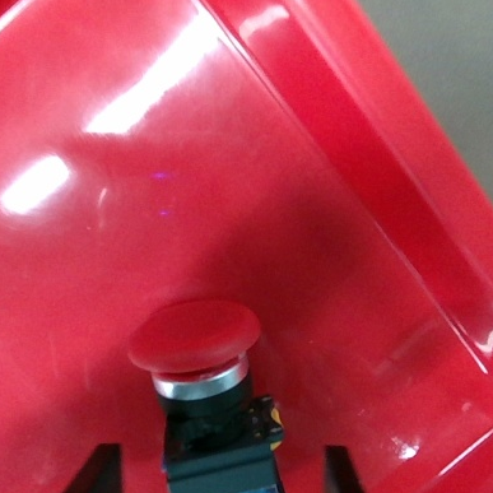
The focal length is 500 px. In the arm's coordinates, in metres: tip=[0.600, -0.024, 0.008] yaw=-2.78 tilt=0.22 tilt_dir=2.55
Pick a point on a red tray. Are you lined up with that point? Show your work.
Red tray: pixel (149, 140)
Where the gripper would land: (222, 467)
Offset right in the picture ≈ -0.016 m
Offset up in the picture ≈ 0.105 m
Picture right, in the arm's axes = (cos(yaw), sin(yaw)) = (cos(-2.78), sin(-2.78)) = (-0.935, -0.354)
Picture up, in the arm's axes = (-sin(yaw), cos(yaw)) = (0.354, -0.935)
Move = offset right × picture right + offset up × picture up = -0.016 × (-0.935, -0.354) + 0.105 × (0.354, -0.935) = (0.052, -0.093) m
Goal = tip + move = (0.600, -0.024) + (0.052, -0.093) = (0.652, -0.117) m
Length of the move = √(0.052² + (-0.093)²) = 0.107 m
Lined up (within 0.02 m)? 0.107 ≥ 0.02, so no
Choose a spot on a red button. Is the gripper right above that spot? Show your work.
Red button: pixel (194, 335)
Where the gripper would land: (222, 467)
Offset right in the picture ≈ -0.006 m
Offset up in the picture ≈ 0.052 m
Picture right, in the arm's axes = (cos(yaw), sin(yaw)) = (cos(-2.78), sin(-2.78)) = (-0.935, -0.354)
Picture up, in the arm's axes = (-sin(yaw), cos(yaw)) = (0.354, -0.935)
Move = offset right × picture right + offset up × picture up = -0.006 × (-0.935, -0.354) + 0.052 × (0.354, -0.935) = (0.024, -0.046) m
Goal = tip + move = (0.600, -0.024) + (0.024, -0.046) = (0.624, -0.070) m
Length of the move = √(0.024² + (-0.046)²) = 0.052 m
Lined up (within 0.02 m)? 0.052 ≥ 0.02, so no
